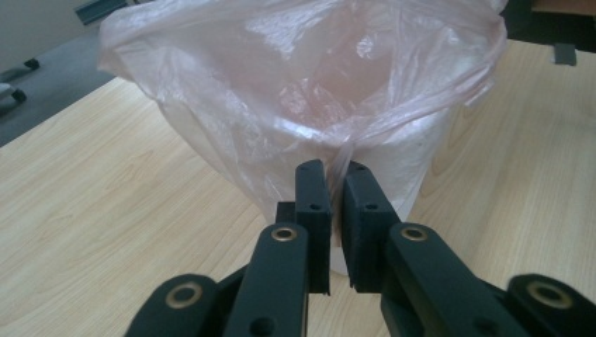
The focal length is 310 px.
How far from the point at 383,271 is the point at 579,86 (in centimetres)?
40.3

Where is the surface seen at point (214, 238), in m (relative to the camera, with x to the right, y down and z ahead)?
(-0.073, 0.060, 0.264)

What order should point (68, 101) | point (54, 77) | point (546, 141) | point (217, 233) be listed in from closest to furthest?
point (217, 233)
point (546, 141)
point (68, 101)
point (54, 77)

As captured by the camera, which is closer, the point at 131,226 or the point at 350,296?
the point at 350,296

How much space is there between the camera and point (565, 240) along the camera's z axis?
0.228 meters

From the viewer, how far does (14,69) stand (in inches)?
70.78

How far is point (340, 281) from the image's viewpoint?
0.748ft

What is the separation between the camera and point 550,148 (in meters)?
0.284

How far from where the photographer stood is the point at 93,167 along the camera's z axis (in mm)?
340

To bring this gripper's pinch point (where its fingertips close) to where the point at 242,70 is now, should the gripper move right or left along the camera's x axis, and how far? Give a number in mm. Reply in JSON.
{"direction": "left", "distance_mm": 40}

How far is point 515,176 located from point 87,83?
1.953 meters

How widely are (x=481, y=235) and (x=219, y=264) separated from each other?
0.210 metres

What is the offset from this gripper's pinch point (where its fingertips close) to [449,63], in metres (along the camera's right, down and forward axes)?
(0.061, -0.057, 0.030)

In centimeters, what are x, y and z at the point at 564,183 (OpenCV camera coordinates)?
(22.8, 1.3, 26.0)

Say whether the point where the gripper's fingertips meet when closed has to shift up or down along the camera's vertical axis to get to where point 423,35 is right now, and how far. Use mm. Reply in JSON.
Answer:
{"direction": "up", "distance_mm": 73}

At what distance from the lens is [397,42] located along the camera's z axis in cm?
15.1

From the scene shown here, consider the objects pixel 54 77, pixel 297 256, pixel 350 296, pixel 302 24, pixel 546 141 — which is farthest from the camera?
pixel 54 77

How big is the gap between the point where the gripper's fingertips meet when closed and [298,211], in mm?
37

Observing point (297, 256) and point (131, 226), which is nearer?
point (297, 256)

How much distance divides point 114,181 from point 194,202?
10.3cm

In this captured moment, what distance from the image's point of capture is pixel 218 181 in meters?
0.304

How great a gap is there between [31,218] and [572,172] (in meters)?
0.512

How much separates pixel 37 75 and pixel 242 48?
7.210ft

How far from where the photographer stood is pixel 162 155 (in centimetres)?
33.9

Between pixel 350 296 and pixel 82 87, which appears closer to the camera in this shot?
pixel 350 296

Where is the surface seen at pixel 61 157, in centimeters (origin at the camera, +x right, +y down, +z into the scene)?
(-28.1, -1.3, 35.8)

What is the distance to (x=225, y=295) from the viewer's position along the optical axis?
0.202 ft
